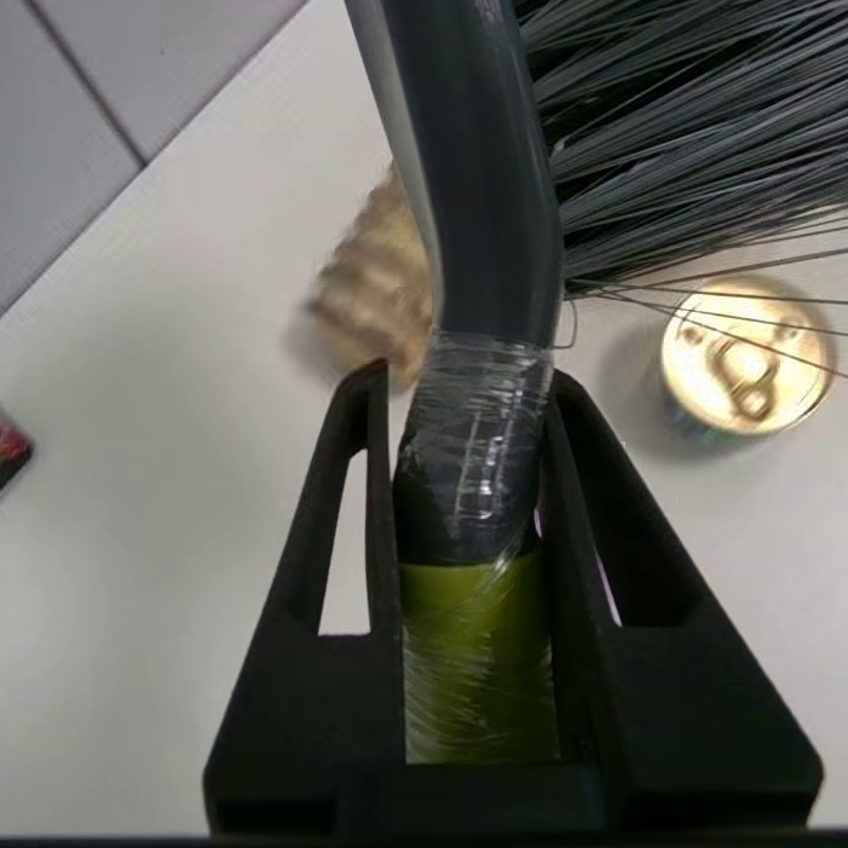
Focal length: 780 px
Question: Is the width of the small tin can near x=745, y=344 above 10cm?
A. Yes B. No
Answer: B.

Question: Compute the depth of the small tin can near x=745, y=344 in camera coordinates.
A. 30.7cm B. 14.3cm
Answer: A.

